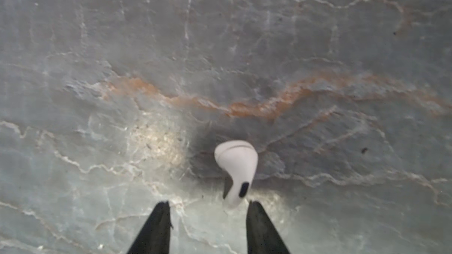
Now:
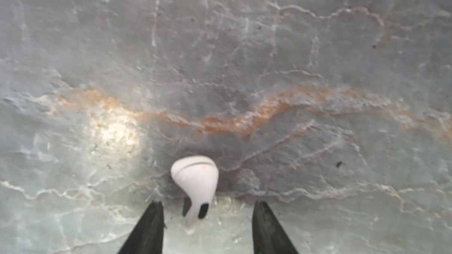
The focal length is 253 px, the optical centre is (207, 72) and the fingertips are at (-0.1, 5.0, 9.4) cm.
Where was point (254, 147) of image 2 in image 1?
[279, 132]
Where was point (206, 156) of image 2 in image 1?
[244, 140]
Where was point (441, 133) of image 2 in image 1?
out of view
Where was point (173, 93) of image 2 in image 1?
[203, 80]
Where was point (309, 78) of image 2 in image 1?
[330, 65]
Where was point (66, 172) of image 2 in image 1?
[113, 150]
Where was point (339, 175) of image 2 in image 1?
[364, 161]
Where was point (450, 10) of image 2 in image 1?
out of view
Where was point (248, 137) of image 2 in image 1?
[272, 121]
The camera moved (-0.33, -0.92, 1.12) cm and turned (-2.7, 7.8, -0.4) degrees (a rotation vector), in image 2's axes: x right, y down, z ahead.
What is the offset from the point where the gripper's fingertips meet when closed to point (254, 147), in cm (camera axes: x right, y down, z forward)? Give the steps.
In image 1: (279, 132)
Lens distortion: small
Without the rotation = (279, 132) rotated by (2.7, -7.8, 0.4) degrees = (242, 118)
Parallax in y = 118 - 147 = -29 px
Pixels from centre = 118 - 72 = 46 px
Depth = (focal length * move down - pixels from centre * move ahead) / parallax = (253 * (-0.92) - 46 * 1.12) / (-29) = (-232.76 - 51.52) / (-29) = -284.28 / (-29) = 9.8 cm
Right of the camera ≈ 1.8 cm
Down from the camera ≈ 2.7 cm
Offset = (right, down, depth) - fingertips = (1.8, 2.7, 9.8) - (-0.1, 5.0, 9.4) = (1.9, -2.3, 0.4) cm
Between the fingers? no
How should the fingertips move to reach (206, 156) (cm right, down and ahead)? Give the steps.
In image 1: (244, 140)
Lens distortion: small
Without the rotation = (244, 140) rotated by (2.7, -7.8, 0.4) degrees = (209, 127)
Parallax in y = 127 - 156 = -29 px
Pixels from centre = 127 - 72 = 55 px
Depth = (focal length * move down - pixels from centre * move ahead) / parallax = (253 * (-0.92) - 55 * 1.12) / (-29) = (-232.76 - 61.6) / (-29) = -294.36 / (-29) = 10.2 cm
Right of the camera ≈ 0.0 cm
Down from the camera ≈ 3.2 cm
Offset = (right, down, depth) - fingertips = (0.0, 3.2, 10.2) - (-0.1, 5.0, 9.4) = (0.1, -1.8, 0.8) cm
Between the fingers? no
